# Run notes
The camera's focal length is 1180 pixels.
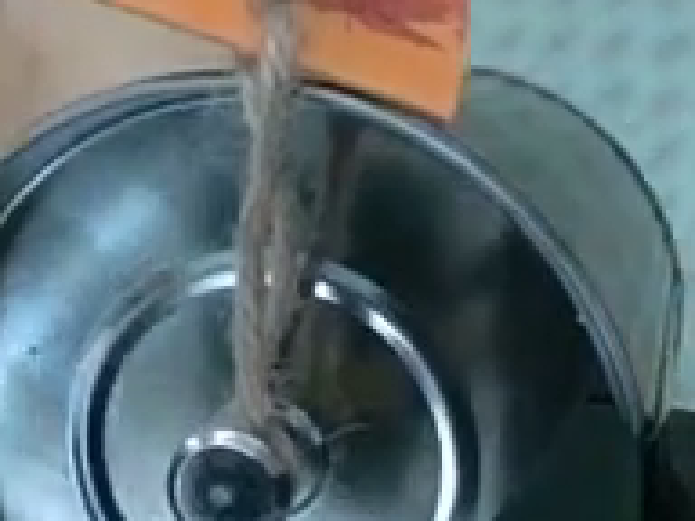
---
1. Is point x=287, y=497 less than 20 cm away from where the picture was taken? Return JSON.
{"value": true}
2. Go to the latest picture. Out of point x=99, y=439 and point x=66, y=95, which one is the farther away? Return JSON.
{"value": "point x=66, y=95"}
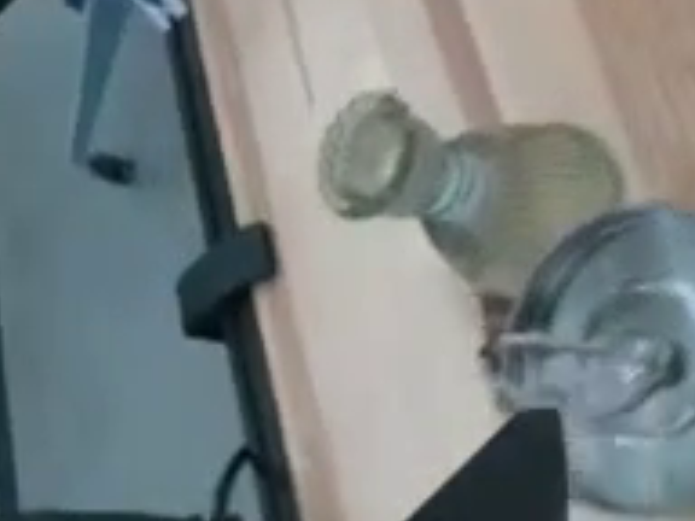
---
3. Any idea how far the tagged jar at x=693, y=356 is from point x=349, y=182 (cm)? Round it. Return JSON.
{"value_cm": 12}
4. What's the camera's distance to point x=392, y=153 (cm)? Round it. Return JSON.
{"value_cm": 34}
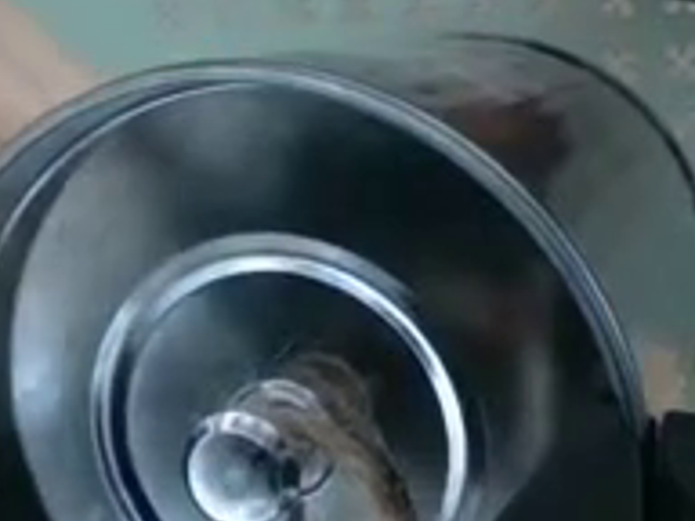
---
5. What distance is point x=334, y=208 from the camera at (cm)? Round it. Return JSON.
{"value_cm": 12}
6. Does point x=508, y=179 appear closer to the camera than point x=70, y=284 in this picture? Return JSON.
{"value": true}
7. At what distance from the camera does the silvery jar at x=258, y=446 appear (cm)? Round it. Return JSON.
{"value_cm": 12}
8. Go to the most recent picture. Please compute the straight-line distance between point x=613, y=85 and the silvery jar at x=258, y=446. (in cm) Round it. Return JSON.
{"value_cm": 10}
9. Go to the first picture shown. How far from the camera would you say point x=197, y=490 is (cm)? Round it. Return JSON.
{"value_cm": 13}
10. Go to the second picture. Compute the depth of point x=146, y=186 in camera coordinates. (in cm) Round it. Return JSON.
{"value_cm": 190}
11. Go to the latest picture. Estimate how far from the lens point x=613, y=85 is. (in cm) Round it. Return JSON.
{"value_cm": 19}
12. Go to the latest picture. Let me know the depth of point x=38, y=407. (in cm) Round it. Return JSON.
{"value_cm": 14}
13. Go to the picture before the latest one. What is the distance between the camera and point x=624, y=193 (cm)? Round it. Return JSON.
{"value_cm": 38}
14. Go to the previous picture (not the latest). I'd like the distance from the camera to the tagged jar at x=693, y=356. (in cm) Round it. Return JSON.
{"value_cm": 26}
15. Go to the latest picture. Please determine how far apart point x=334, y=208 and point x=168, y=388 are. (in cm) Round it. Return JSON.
{"value_cm": 3}
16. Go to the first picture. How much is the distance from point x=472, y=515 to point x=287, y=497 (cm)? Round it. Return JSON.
{"value_cm": 2}
